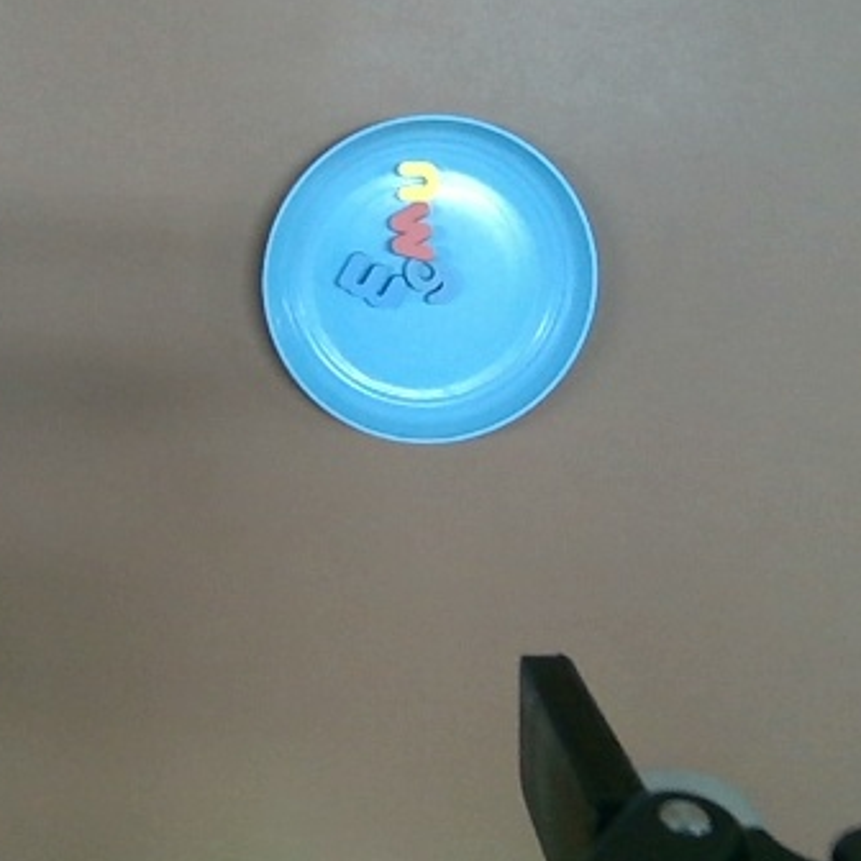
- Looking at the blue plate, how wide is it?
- 19.7 centimetres
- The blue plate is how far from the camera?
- 60.5 centimetres
